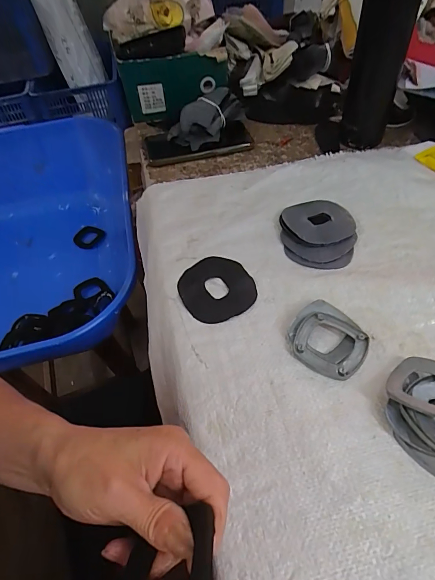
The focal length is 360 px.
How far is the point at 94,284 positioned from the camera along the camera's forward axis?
0.72 m

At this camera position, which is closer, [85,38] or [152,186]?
[152,186]

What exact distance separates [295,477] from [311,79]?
648mm

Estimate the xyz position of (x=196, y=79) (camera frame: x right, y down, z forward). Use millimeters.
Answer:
(-35, -357, 609)

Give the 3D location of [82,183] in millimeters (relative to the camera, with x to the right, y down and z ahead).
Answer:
(-323, -256, 863)

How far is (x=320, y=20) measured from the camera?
71.7 cm

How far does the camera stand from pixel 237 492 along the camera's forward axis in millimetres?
266

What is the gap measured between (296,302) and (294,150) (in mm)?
294

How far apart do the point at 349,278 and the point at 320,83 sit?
1.463 ft

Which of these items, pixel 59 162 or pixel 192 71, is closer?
pixel 192 71

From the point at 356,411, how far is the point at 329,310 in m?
0.10

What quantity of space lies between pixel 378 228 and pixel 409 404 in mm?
238

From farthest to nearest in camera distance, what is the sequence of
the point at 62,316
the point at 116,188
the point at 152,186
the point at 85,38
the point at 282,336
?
the point at 85,38 > the point at 116,188 > the point at 62,316 > the point at 152,186 > the point at 282,336

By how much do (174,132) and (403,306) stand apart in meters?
0.41

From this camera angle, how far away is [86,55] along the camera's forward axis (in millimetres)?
1626

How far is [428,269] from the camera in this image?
1.261 ft

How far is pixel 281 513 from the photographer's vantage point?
0.26 metres

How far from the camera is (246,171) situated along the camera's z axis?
1.698ft

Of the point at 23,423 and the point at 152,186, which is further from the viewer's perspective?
the point at 152,186

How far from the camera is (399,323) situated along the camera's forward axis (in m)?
0.35

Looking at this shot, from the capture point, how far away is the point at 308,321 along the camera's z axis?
0.34 m

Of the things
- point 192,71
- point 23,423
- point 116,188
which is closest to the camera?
point 23,423

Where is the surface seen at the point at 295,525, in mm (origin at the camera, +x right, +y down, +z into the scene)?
(54, 165, 252)
